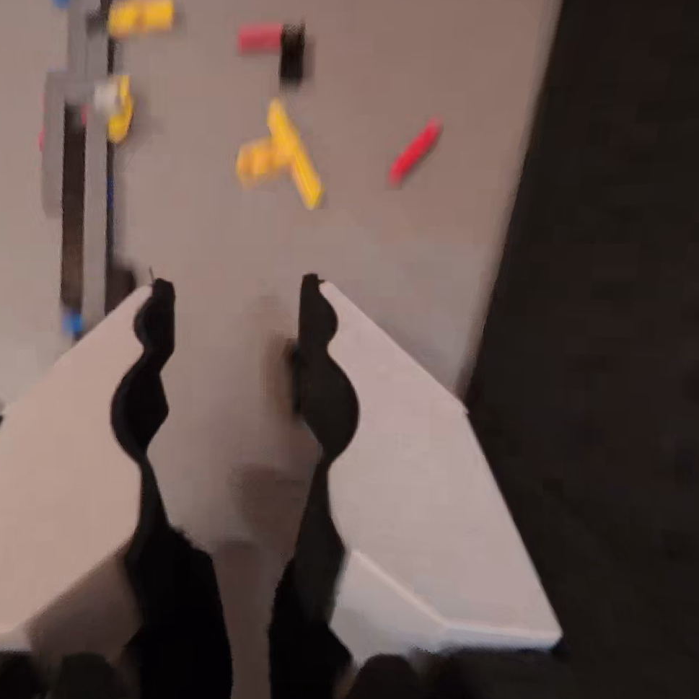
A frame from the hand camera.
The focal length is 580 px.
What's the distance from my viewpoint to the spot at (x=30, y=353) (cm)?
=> 17.9 cm.
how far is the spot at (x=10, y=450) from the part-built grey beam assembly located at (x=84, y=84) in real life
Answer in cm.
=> 16.8 cm.
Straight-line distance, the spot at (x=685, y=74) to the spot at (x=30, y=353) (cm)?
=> 21.8 cm.
